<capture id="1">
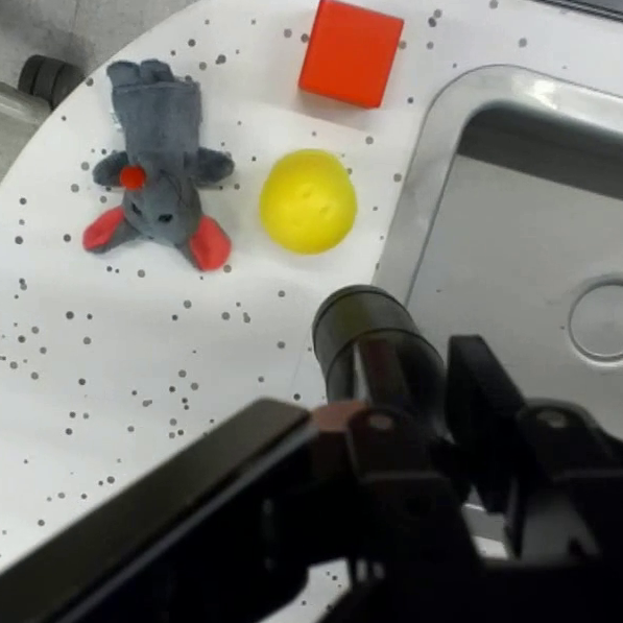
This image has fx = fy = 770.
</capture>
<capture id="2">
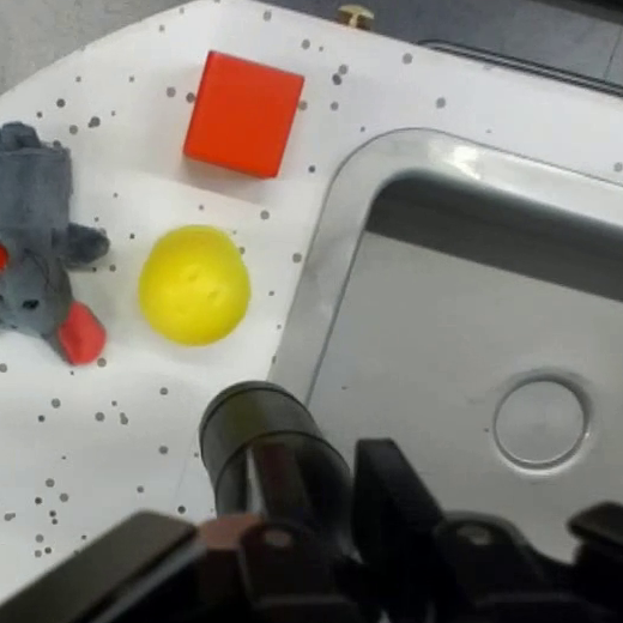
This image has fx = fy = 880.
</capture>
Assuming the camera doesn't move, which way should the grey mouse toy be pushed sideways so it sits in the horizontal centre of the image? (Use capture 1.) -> Right
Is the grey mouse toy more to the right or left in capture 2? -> Left
